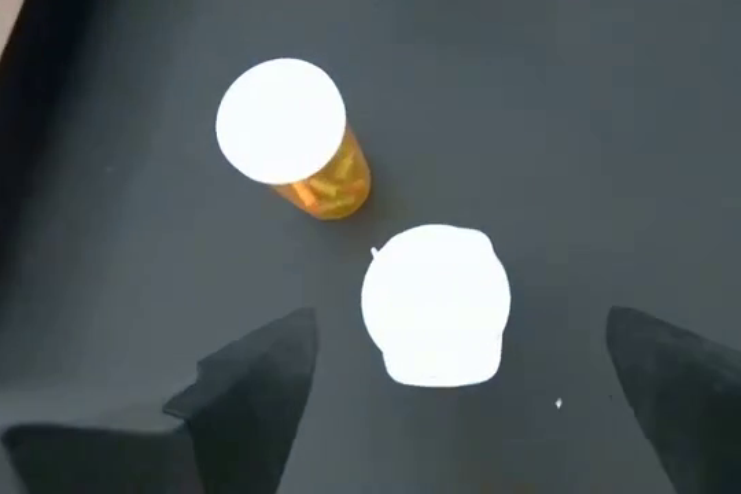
[request] Tell me whether the white cap at (281, 118) is above or below the gripper axis in the wrist view, and how far. A rough figure will do.
[reply] Approximately 46 millimetres up.
[request] If the hand keeps moving straight where it points, how far until the fingertips are level with the white cap at (281, 118)? A rough figure will do.
[reply] About 68 millimetres along the axis.
[request] Which way must you shift to be aligned with the white cap at (281, 118): left or right?
[reply] I'm going with left.
